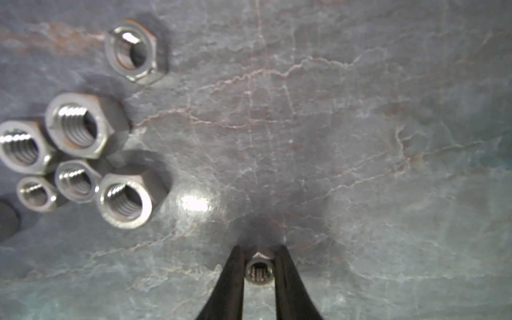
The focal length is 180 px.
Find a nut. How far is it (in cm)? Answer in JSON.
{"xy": [88, 127], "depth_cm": 8.0}
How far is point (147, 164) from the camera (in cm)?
8.4
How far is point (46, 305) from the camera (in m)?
0.102
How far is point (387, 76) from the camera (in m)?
0.077
